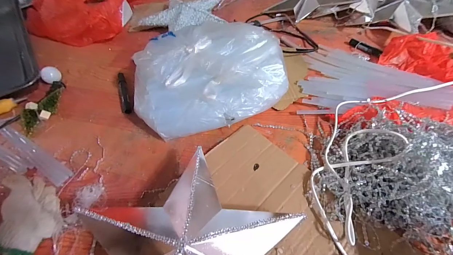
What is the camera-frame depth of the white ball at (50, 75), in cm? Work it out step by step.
Edge pixels: (39, 75), (61, 75)
Real size across the line of sight ≈ 5.1 cm
Size in the image = 61 - 39 = 22 px
Focal length ≈ 210 px
Depth = focal length × real size / size in the image = 210 × 5.1 / 22 = 48.7 cm
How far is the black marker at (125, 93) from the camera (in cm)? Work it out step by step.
Edge pixels: (120, 72), (127, 114)
Real size across the line of sight ≈ 9.5 cm
Size in the image = √((127 - 120)² + (114 - 72)²) = 43 px
Depth = focal length × real size / size in the image = 210 × 9.5 / 43 = 46.4 cm
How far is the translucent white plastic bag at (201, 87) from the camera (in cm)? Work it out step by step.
Edge pixels: (134, 80), (288, 80)
Real size across the line of sight ≈ 30.7 cm
Size in the image = 288 - 134 = 154 px
Depth = focal length × real size / size in the image = 210 × 30.7 / 154 = 41.9 cm
